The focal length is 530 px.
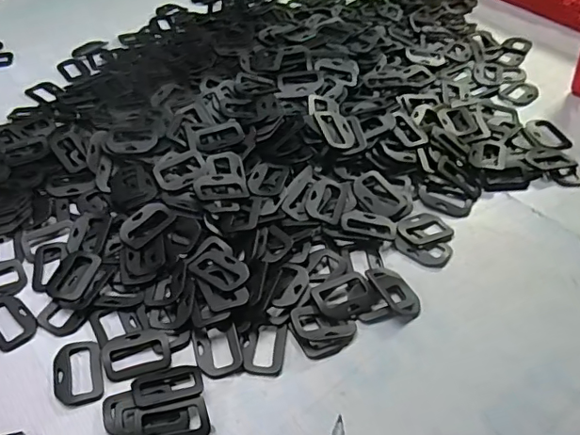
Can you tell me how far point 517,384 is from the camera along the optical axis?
0.48 m

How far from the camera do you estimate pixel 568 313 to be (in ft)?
1.78

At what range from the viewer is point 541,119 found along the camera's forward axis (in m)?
0.79

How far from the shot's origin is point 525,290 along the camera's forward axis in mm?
560

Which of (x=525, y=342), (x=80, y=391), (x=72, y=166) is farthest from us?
(x=72, y=166)

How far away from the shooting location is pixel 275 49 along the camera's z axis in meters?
0.80

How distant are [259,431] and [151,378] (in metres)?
0.11

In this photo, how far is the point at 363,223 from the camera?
0.60m

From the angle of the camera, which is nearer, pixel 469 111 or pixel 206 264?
pixel 206 264

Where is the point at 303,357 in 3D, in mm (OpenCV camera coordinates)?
(11, 130, 483)

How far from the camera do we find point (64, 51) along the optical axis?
2.832 feet

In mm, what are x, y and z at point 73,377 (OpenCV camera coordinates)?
(-193, 142, 442)

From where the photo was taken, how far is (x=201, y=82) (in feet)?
2.39

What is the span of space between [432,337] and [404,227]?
0.14m

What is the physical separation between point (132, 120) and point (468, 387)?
0.49 meters

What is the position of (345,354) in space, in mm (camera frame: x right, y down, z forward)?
(50, 127, 487)

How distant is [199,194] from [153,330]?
0.17 m

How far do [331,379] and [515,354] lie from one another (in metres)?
0.17

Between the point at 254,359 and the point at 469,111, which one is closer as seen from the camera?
the point at 254,359

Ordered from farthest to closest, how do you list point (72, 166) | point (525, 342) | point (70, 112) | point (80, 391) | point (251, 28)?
point (251, 28) > point (70, 112) > point (72, 166) > point (525, 342) > point (80, 391)

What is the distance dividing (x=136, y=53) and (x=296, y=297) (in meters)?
0.55

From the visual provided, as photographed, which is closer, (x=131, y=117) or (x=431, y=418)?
(x=431, y=418)

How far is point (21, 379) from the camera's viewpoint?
0.44 m
